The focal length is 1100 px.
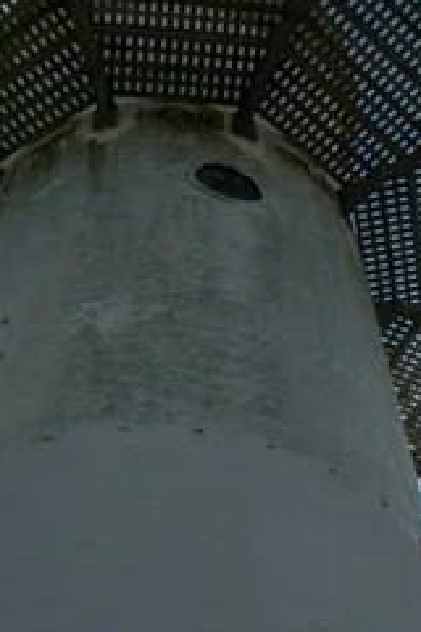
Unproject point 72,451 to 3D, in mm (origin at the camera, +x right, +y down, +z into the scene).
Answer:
(-765, 750, 6065)

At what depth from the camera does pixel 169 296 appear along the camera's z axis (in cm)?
719

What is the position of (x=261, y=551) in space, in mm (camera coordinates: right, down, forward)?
(264, 1207, 5559)

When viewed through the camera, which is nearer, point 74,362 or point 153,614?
point 153,614

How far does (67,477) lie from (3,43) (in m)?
4.73

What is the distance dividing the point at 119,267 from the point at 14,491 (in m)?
2.07

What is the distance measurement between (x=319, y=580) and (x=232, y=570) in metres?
0.48

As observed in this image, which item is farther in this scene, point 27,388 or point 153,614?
point 27,388

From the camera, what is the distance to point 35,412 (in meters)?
6.46

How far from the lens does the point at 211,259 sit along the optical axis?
25.0ft

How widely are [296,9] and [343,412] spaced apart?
11.9 ft

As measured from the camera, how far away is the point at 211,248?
25.5 ft

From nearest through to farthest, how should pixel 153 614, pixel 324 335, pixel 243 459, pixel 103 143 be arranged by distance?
pixel 153 614 < pixel 243 459 < pixel 324 335 < pixel 103 143

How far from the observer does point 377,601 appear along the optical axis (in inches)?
224

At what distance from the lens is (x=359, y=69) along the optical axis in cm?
961

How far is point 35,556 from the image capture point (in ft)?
17.9

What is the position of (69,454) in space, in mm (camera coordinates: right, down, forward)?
(-778, 763, 6052)

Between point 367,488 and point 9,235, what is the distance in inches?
146

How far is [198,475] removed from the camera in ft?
19.4

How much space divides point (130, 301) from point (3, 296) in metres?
1.14

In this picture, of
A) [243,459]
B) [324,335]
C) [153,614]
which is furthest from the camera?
[324,335]

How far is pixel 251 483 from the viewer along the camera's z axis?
5.95m

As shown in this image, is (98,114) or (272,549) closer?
(272,549)
